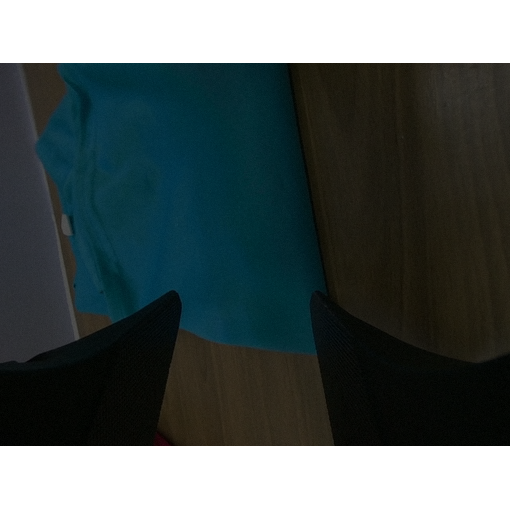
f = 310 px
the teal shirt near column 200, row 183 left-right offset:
28 mm to the left
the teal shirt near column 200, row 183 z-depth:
190 mm
